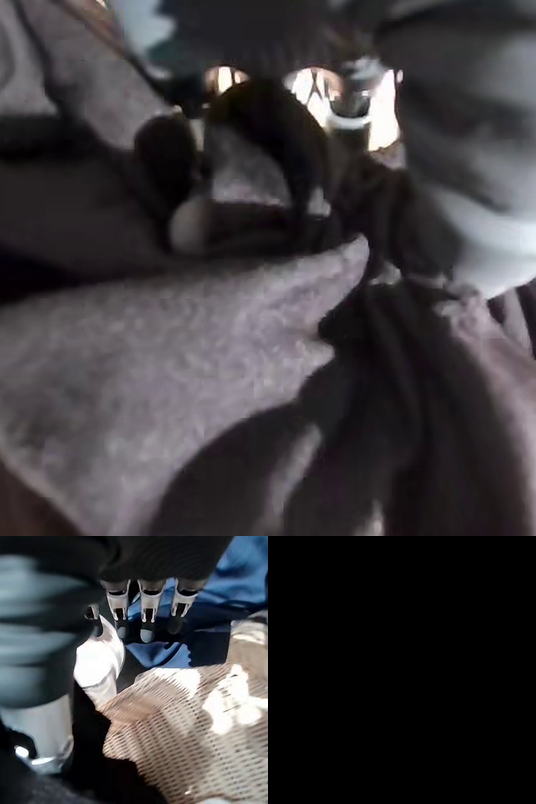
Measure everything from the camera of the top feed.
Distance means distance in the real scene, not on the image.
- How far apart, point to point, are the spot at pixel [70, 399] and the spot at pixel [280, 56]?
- Roughly 7.7cm
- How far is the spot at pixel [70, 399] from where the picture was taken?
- Roughly 6.5cm
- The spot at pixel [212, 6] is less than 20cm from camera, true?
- Yes
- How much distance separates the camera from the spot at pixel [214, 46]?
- Roughly 9.0cm
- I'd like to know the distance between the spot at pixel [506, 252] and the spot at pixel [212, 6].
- Roughly 7.4cm
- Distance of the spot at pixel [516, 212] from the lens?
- Roughly 7.0cm
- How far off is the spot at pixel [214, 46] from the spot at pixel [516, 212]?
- Roughly 7.1cm
